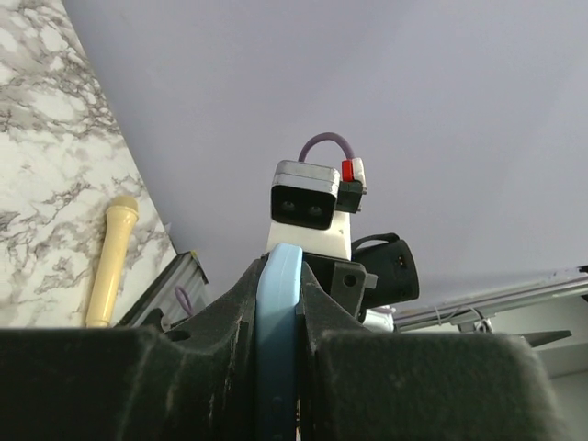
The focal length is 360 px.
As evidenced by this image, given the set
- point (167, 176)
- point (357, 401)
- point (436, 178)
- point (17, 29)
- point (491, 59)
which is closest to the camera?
point (357, 401)

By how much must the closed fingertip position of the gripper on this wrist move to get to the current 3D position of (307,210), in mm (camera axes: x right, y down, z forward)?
(13, -28, 86)

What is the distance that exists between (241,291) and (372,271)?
0.710 feet

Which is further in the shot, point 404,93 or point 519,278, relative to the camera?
point 519,278

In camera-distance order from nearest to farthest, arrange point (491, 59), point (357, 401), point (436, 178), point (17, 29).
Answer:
point (357, 401) → point (17, 29) → point (491, 59) → point (436, 178)

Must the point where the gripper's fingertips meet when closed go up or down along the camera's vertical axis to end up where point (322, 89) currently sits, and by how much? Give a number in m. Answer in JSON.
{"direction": "up", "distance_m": 0.271}

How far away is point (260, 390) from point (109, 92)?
2.524 feet

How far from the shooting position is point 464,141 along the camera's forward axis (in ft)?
2.239

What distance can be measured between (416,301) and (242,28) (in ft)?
2.263

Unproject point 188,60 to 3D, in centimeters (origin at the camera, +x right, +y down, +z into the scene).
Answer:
(-20.2, -30.9, 67.1)

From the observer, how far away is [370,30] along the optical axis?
62.3 centimetres

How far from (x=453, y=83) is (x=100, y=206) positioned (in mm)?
644

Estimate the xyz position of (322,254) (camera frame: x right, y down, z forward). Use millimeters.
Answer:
(18, 20, 242)

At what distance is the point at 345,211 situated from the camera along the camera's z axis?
9.34 inches

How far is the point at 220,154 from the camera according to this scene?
29.09 inches

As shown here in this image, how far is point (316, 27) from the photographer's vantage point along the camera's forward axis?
632mm

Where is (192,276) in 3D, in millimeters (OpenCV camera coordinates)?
(-237, 116, 818)

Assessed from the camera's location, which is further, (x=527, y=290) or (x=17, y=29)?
(x=527, y=290)

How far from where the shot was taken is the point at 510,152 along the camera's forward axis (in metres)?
0.684

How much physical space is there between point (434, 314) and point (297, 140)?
0.498m

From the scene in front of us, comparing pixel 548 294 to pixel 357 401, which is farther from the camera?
pixel 548 294

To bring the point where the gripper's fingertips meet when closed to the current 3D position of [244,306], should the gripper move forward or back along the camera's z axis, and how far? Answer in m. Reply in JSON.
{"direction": "back", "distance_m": 0.054}

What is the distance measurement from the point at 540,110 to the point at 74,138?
80.1 cm

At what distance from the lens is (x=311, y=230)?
246mm

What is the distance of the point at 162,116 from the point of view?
714mm

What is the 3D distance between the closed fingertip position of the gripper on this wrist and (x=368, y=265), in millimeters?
176

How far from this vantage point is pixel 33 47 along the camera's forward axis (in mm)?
525
